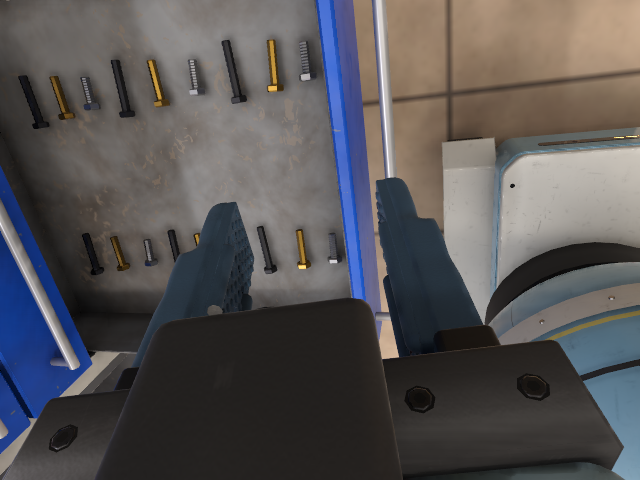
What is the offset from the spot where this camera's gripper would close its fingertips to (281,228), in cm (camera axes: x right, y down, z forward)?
(-5.3, -1.0, 44.3)

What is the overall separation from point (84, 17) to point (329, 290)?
498mm

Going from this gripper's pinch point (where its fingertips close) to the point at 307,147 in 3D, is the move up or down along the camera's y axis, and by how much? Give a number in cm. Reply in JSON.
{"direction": "up", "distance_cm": 11.5}

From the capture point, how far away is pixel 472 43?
33.77 inches

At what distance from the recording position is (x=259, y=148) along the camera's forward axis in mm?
555

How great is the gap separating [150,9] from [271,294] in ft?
1.394

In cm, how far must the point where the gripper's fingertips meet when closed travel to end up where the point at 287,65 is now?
40.1

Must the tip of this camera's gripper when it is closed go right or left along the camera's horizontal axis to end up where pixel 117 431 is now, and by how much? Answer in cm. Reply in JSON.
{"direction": "left", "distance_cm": 1.9}

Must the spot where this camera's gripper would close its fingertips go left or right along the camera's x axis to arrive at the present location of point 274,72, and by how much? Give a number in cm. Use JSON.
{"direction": "left", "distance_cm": 5.2}

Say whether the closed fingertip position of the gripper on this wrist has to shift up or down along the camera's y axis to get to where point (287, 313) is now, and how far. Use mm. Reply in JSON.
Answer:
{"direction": "down", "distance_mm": 17}

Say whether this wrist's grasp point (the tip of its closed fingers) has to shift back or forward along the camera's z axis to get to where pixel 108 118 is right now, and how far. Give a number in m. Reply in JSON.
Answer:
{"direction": "forward", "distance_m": 0.430}

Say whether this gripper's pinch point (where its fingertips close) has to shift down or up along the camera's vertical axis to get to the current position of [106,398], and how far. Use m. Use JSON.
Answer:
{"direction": "down", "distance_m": 0.037}

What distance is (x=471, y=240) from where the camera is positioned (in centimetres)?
89.7

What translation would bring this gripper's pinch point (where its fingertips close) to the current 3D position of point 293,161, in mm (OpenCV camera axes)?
(-32, -99, 394)

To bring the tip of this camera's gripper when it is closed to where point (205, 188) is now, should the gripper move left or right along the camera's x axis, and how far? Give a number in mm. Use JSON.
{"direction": "left", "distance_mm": 165}

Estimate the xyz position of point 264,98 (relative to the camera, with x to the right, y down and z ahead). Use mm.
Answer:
(-71, -182, 524)

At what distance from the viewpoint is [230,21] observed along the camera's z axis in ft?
1.619

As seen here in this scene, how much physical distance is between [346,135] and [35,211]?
586 mm

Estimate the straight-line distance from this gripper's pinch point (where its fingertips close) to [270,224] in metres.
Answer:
0.450

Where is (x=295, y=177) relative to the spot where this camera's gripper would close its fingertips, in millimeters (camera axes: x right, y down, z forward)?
(-30, -79, 403)
